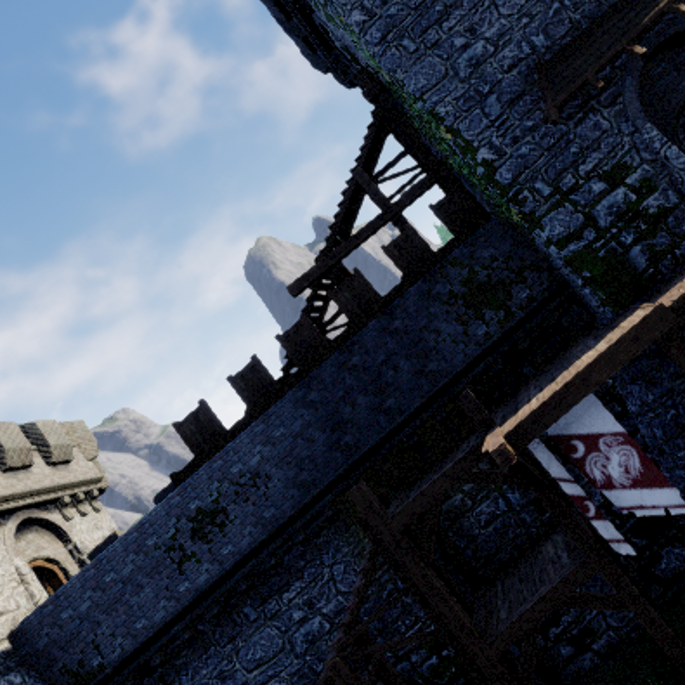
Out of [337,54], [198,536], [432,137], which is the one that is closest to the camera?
[432,137]

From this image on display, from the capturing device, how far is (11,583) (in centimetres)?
1913

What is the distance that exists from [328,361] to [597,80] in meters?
9.76

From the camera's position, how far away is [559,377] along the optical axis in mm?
10738

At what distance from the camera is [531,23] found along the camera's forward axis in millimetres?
12084

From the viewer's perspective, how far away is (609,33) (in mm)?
11192

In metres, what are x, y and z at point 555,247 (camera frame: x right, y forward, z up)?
(5.05, 12.27, 2.24)

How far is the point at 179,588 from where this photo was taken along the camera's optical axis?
1655 centimetres

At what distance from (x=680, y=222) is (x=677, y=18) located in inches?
189

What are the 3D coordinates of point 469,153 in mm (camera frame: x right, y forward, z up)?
(3128, 12805, 4624)

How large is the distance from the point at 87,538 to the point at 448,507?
15.1m

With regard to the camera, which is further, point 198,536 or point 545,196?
point 198,536

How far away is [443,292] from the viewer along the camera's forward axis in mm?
14897

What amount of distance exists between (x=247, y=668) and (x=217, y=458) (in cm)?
561

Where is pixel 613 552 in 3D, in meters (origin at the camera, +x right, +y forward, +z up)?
(6.84, 13.67, -5.22)

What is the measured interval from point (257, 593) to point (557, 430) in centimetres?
1025

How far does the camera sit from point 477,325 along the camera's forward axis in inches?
577

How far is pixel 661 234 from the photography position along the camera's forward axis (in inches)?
450

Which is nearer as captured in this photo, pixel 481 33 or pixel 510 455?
pixel 510 455

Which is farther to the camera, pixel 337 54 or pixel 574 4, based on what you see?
pixel 337 54

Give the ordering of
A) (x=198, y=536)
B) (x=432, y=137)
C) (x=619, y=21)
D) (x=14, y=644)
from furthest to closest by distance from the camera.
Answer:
(x=14, y=644)
(x=198, y=536)
(x=432, y=137)
(x=619, y=21)

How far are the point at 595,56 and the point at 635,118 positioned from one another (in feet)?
5.55

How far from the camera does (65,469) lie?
80.6 ft
